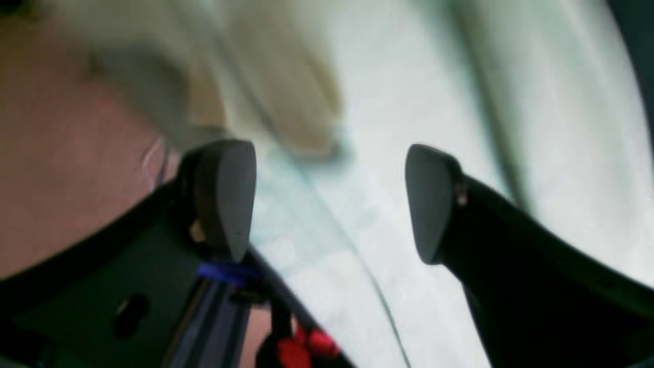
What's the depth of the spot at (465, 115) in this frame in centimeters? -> 14.9cm
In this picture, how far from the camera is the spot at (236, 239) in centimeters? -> 8.7cm
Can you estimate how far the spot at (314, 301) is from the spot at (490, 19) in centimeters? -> 18.1cm
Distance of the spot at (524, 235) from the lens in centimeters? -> 5.9cm
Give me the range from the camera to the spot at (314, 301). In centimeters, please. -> 17.3cm
